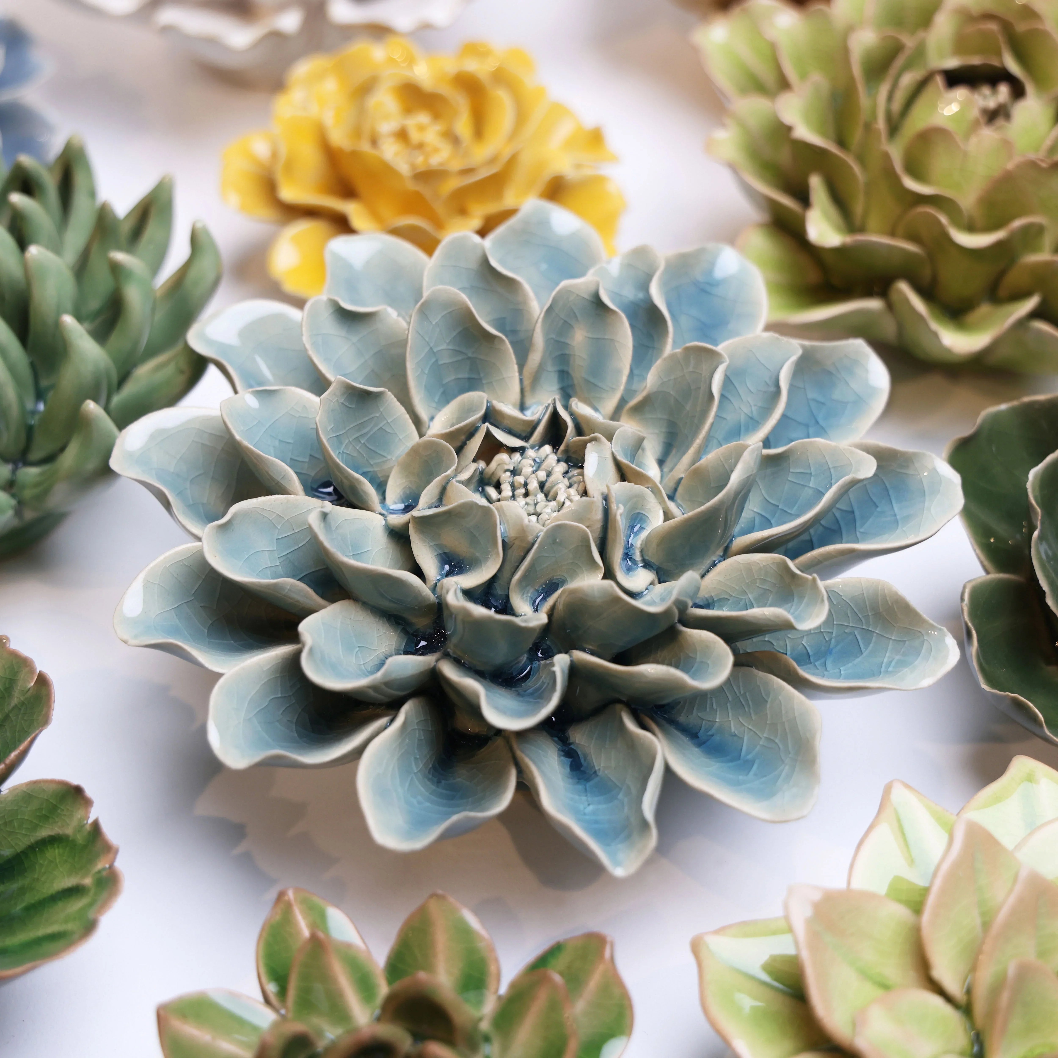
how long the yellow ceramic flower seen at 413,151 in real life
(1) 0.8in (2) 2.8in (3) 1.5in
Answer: (2)
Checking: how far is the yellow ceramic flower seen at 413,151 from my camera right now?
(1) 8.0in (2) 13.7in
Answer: (2)
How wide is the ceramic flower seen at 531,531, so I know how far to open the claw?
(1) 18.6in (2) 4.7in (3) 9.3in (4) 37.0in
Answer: (2)
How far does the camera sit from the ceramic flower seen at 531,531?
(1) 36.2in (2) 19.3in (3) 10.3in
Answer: (3)
